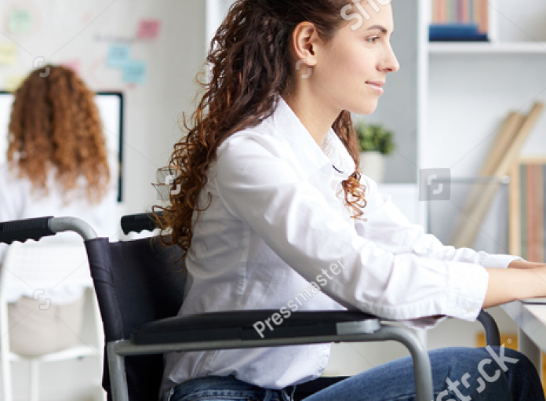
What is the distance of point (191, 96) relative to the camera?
341cm

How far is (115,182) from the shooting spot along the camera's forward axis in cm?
320

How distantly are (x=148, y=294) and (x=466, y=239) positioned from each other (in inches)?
79.8

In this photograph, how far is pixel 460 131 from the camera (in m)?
3.32

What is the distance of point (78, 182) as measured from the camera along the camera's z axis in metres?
2.89

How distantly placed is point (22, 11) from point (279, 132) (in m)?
2.35

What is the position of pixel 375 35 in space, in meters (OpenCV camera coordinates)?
(0.13, -0.21, 1.31)

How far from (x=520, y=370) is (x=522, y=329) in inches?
2.1

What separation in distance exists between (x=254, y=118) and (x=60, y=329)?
1765mm

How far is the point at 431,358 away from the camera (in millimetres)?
1154

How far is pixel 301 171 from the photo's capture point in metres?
1.24

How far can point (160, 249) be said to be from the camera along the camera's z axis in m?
1.33

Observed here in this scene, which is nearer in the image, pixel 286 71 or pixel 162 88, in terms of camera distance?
pixel 286 71

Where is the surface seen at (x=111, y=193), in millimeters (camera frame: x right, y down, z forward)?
(-480, -21, 2932)

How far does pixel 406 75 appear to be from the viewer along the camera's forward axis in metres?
3.25

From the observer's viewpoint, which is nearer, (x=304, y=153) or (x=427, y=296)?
(x=427, y=296)

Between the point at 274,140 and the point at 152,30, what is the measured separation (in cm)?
226

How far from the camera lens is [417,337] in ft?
3.36

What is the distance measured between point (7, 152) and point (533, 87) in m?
1.67

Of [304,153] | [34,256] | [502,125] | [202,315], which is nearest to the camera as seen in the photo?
[202,315]

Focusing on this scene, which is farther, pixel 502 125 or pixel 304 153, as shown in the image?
pixel 502 125

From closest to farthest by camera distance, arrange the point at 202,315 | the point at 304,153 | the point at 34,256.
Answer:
the point at 202,315 < the point at 304,153 < the point at 34,256

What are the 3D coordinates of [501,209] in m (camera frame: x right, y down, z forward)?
(0.70, 0.03, 3.17)
